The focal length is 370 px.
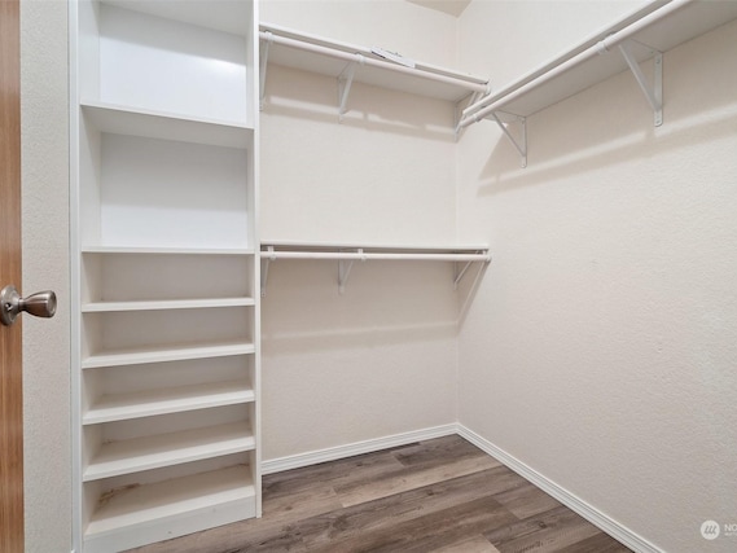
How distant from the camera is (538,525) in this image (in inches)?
60.9

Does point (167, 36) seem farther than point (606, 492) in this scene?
Yes

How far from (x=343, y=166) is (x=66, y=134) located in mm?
1213

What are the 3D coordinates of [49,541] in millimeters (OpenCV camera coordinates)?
(-1005, 840, 1210)

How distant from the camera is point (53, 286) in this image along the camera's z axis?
1.25 m

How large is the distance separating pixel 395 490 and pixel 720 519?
1219 mm

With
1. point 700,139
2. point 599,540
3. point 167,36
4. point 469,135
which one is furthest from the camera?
point 469,135

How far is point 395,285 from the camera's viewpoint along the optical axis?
225 centimetres

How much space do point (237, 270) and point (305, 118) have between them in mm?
901

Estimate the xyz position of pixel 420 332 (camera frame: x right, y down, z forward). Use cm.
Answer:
(33, 35, 232)

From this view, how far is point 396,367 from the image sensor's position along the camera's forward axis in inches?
88.9

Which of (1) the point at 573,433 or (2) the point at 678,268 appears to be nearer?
(2) the point at 678,268

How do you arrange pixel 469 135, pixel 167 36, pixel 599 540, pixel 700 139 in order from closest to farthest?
pixel 700 139 < pixel 599 540 < pixel 167 36 < pixel 469 135

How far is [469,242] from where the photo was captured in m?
2.30

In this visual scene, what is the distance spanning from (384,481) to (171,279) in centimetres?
144

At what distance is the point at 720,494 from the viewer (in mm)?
1153

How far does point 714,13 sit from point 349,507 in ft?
7.37

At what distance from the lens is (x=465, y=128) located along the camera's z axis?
90.2 inches

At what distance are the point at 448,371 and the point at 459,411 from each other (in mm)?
277

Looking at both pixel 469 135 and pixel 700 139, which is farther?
pixel 469 135

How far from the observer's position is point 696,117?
1206 millimetres

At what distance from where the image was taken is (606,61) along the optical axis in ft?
4.45

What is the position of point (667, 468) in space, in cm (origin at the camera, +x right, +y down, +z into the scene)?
(108, 69, 129)
